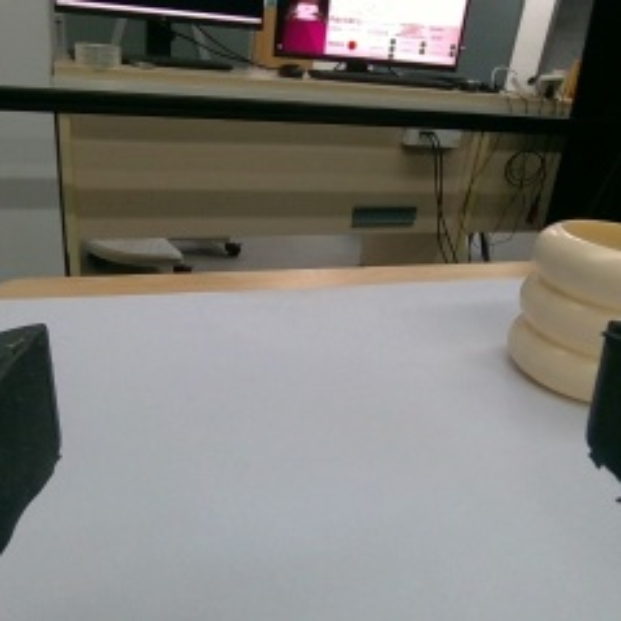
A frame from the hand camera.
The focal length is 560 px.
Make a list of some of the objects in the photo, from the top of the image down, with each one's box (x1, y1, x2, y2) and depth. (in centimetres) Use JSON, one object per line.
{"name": "black keyboard", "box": [122, 54, 233, 72], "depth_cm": 153.4}
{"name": "wooden desk", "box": [54, 62, 569, 274], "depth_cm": 156.9}
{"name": "black keyboard", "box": [308, 70, 468, 91], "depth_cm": 168.4}
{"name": "white office chair", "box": [83, 238, 241, 272], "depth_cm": 196.5}

